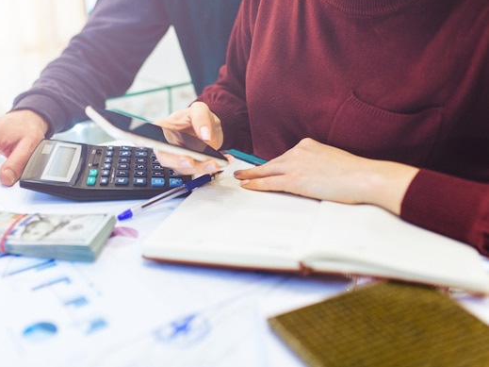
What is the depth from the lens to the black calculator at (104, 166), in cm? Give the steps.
Edge pixels: (26, 166), (188, 180)
True span across the view ≈ 20.1 cm
Span in pixels = √((188 − 26)² + (180 − 166)²) = 163 px
Focal length ≈ 490 px
Distance from the camera = focal length × true span ÷ span in pixels = 490 × 20.1 ÷ 163 = 60.4 cm
